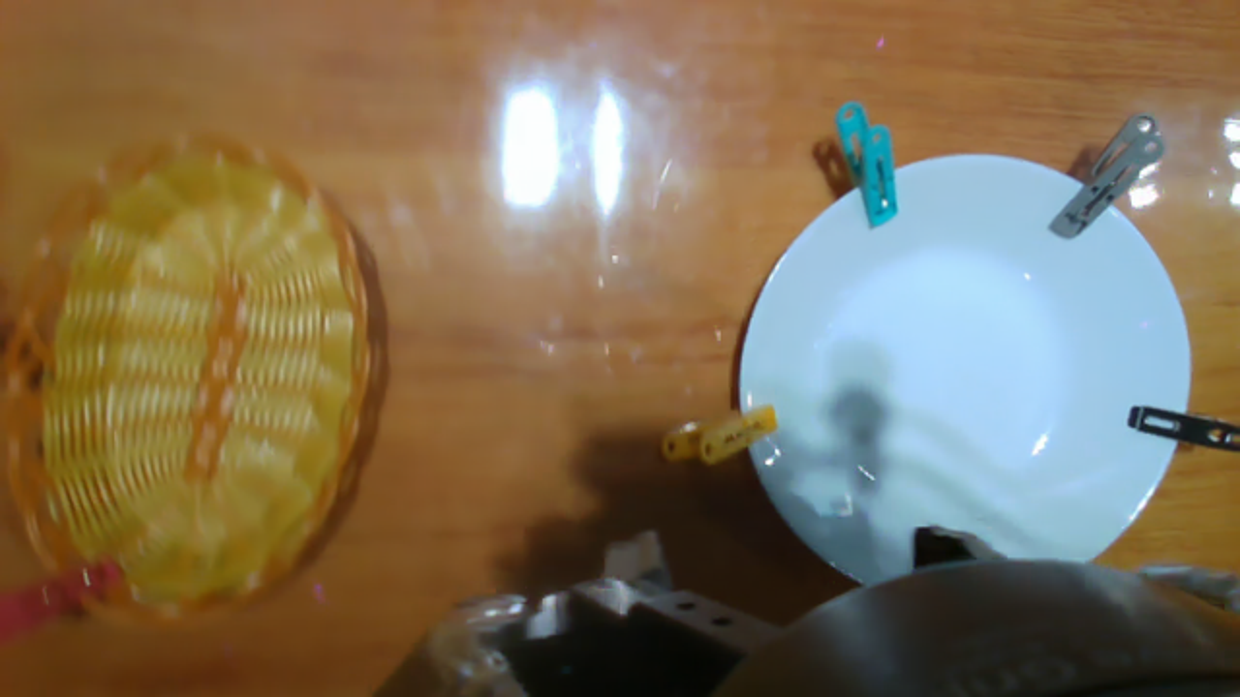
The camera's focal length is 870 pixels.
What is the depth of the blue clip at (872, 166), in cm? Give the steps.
Real span: about 5.5 cm
Endpoints: (856, 103), (886, 221)
Apparent span = sqrt((886 - 856)^2 + (221 - 103)^2) = 122 px
Depth = focal length * real span / apparent span = 870 * 5.5 / 122 = 39.2 cm
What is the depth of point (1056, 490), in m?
0.416
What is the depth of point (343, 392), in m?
0.397
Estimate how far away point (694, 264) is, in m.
0.419
